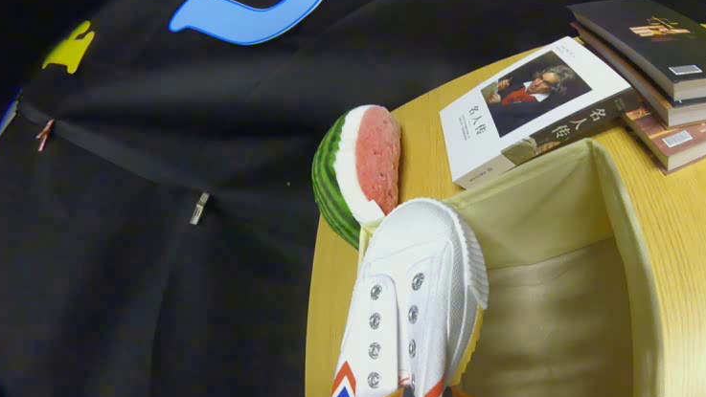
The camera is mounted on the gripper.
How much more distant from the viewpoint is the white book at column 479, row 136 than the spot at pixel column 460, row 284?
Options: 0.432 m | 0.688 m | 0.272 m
0.272 m
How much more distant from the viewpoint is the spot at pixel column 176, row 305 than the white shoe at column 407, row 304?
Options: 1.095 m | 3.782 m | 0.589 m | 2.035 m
0.589 m
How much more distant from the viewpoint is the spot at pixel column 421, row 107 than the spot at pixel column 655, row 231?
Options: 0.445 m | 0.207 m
0.445 m
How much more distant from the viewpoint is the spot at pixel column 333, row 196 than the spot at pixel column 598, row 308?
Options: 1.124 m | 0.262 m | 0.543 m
0.262 m
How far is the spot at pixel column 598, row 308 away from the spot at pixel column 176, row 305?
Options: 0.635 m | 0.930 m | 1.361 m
0.930 m
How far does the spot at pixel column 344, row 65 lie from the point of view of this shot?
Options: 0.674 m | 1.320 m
0.674 m
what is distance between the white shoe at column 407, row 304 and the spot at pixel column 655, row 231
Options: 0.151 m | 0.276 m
0.276 m
